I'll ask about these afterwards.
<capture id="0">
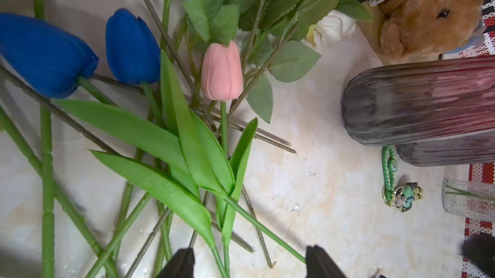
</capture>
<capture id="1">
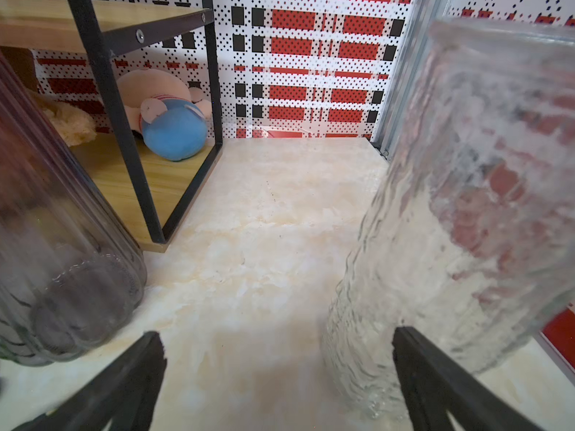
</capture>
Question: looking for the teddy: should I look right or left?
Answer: Left.

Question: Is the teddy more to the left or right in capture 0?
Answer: Right.

